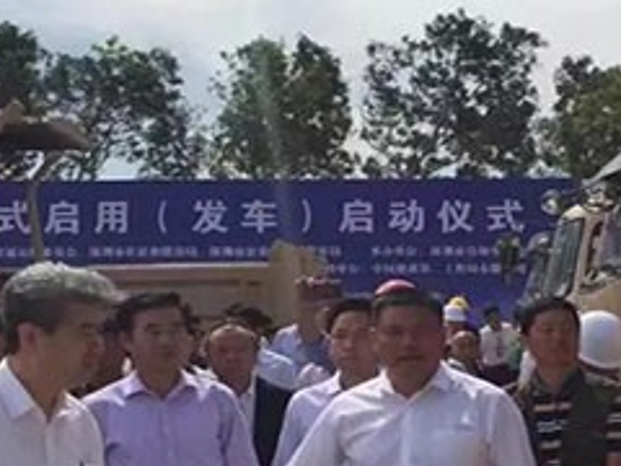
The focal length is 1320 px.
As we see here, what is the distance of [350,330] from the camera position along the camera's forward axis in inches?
178

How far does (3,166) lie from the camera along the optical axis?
78.0 feet

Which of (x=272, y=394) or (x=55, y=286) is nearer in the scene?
(x=55, y=286)

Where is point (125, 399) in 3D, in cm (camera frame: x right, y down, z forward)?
(-55, 50, 397)

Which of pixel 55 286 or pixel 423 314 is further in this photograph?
pixel 423 314

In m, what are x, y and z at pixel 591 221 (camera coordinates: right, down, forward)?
(2.31, -0.10, 10.74)

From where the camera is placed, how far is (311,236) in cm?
1958

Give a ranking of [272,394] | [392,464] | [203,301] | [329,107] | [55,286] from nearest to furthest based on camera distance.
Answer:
[55,286] < [392,464] < [272,394] < [203,301] < [329,107]

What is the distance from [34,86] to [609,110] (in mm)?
14908

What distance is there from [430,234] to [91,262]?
4.91m

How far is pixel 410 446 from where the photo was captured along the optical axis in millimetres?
3445

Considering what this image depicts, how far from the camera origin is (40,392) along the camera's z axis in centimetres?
290

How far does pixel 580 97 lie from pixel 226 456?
1135 inches

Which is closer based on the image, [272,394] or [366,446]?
[366,446]

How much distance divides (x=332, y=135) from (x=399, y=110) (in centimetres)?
344

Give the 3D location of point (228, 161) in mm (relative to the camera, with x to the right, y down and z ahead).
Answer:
(-2015, -1762, 33332)

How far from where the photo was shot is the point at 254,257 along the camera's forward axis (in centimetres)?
1950

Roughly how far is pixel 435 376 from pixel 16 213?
16003 millimetres

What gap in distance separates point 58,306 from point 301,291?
3.38 metres

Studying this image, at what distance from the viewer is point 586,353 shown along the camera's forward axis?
472cm

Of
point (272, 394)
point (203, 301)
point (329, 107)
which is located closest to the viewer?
point (272, 394)

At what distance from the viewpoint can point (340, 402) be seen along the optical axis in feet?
12.0

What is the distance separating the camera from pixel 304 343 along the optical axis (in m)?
6.03
